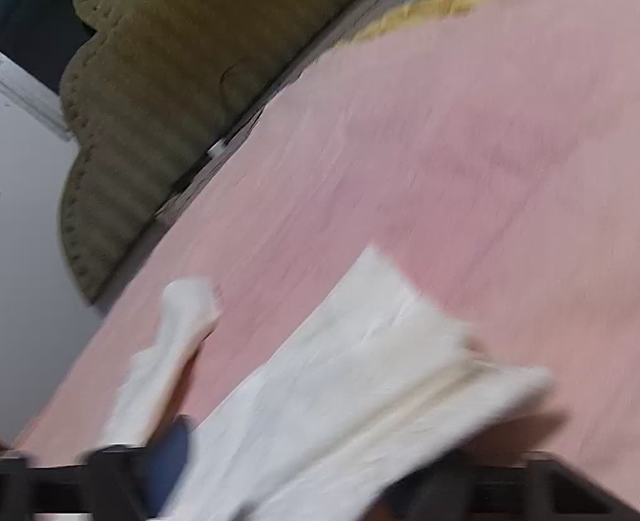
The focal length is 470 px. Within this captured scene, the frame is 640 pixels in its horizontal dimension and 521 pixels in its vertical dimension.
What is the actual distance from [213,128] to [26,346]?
3.324 feet

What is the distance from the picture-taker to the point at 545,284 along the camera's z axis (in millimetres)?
160

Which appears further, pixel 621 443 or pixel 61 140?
pixel 61 140

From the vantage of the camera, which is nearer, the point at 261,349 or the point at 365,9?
the point at 261,349

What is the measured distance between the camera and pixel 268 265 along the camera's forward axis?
0.378 metres

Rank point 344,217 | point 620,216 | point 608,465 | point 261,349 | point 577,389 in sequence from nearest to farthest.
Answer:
1. point 608,465
2. point 577,389
3. point 620,216
4. point 261,349
5. point 344,217

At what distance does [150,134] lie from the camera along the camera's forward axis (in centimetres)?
141.0

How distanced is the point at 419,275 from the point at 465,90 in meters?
0.184

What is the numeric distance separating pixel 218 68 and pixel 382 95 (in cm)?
114.5

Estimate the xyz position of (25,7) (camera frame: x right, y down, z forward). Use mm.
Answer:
(-1008, -946, 1257)

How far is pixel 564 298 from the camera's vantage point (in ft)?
0.486

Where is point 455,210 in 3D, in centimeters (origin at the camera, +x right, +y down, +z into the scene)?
(7.0, -2.7, 23.7)

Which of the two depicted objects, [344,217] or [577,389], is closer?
[577,389]

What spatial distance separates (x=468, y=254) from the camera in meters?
0.206

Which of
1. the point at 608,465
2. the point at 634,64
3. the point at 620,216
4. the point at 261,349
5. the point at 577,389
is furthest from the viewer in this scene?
the point at 261,349

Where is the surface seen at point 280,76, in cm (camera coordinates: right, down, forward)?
(-12.3, -62.0, 149.6)

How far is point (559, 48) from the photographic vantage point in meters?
0.267

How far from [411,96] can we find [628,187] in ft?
0.890

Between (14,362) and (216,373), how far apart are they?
1539mm

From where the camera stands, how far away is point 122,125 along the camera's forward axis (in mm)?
1374

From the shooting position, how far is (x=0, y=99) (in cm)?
127.1

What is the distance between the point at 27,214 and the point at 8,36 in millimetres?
668

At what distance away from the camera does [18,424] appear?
1.457 meters
